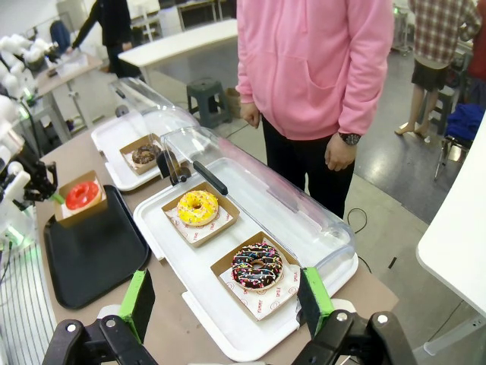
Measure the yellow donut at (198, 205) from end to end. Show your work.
Physical span ≈ 8.9 cm
Opposite edges: (178, 208), (217, 208)
Apparent span = 217 − 178 = 39 px
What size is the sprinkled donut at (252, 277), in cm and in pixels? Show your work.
Physical span ≈ 9.3 cm
Opposite edges: (231, 266), (282, 266)
Apparent span = 282 − 231 = 51 px
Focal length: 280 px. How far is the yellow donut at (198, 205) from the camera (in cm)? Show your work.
Distance = focal length × physical span / apparent span = 280 × 8.9 / 39 = 63.9 cm
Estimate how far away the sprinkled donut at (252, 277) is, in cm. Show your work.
Distance = focal length × physical span / apparent span = 280 × 9.3 / 51 = 51.1 cm
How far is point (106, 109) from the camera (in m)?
2.875
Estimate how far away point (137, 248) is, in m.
0.612
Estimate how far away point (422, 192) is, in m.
1.564
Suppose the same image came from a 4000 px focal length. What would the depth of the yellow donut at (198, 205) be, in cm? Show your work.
Distance = focal length × physical span / apparent span = 4000 × 8.9 / 39 = 912.8 cm
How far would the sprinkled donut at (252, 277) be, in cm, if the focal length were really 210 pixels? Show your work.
Distance = focal length × physical span / apparent span = 210 × 9.3 / 51 = 38.3 cm
